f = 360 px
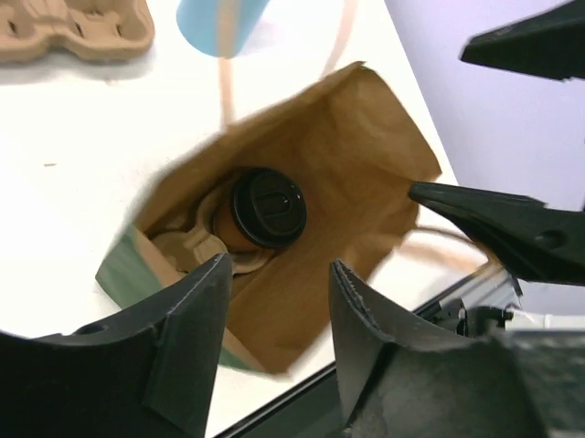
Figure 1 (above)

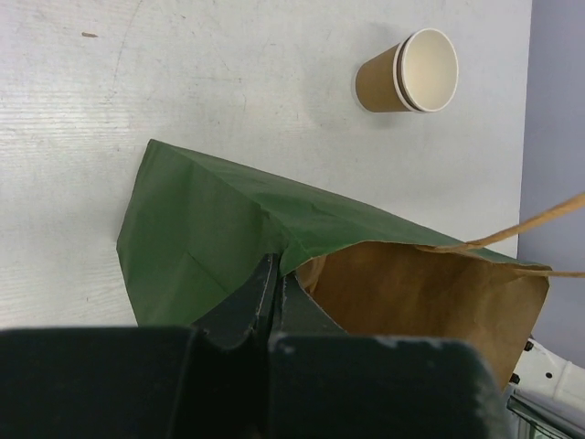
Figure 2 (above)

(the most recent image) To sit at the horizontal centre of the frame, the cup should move left.
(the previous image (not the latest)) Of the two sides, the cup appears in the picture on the left.
